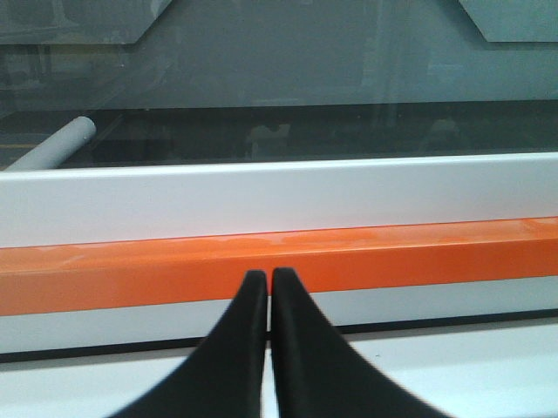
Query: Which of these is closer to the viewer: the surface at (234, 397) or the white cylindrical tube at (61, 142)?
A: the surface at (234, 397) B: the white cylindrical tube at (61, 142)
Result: A
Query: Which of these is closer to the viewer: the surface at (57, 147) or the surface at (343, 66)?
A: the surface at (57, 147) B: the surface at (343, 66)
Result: A
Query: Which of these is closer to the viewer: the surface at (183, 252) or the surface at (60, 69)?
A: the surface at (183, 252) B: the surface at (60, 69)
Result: A
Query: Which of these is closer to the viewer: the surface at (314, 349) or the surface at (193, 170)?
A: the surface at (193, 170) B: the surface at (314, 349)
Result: B
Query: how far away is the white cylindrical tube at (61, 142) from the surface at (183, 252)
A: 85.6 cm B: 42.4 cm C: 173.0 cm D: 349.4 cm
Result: B
